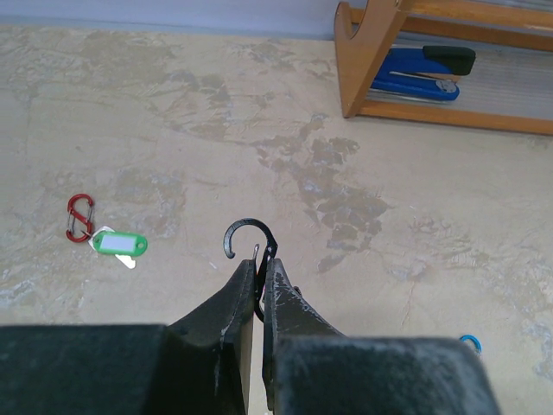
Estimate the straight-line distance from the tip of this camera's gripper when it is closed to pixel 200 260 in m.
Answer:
0.20

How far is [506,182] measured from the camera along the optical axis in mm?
426

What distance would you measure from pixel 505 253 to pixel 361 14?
37.7 cm

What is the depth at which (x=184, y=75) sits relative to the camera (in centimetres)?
42.3

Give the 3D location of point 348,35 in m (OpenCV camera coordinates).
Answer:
(0.087, -0.225, 0.427)

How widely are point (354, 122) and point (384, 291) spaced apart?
21.5 cm

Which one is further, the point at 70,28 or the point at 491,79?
the point at 491,79

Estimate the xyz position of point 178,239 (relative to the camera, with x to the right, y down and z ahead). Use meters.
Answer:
(-0.102, 0.029, 0.335)

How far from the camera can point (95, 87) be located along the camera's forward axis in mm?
396

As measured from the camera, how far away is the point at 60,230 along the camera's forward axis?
0.32 meters

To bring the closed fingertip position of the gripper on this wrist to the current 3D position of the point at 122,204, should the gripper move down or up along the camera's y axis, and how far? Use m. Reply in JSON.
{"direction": "up", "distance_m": 0.031}

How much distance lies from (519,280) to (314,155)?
271 millimetres

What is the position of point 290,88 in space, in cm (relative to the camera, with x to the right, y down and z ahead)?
(1.3, -15.9, 43.9)

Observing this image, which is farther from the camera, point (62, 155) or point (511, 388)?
point (62, 155)

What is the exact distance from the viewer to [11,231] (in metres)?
0.32

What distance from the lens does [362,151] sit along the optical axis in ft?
1.35

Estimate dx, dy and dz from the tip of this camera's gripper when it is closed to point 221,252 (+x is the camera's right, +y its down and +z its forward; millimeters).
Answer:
(-51, 18, 188)

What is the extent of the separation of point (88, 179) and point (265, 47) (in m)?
0.29

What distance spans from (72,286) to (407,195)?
363mm

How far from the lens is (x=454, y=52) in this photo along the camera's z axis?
0.41 metres

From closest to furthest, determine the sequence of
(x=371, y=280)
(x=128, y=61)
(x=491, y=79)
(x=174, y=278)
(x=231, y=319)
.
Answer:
(x=231, y=319) → (x=174, y=278) → (x=371, y=280) → (x=128, y=61) → (x=491, y=79)

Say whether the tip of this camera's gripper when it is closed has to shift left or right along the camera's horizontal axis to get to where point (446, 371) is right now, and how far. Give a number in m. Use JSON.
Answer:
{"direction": "right", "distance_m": 0.023}

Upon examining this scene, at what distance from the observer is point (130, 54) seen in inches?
16.70

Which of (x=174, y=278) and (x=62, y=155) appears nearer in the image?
(x=174, y=278)

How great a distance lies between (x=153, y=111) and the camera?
1.291 feet

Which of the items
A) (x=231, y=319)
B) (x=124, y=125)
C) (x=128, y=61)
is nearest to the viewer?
(x=231, y=319)

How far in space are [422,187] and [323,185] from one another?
124 mm
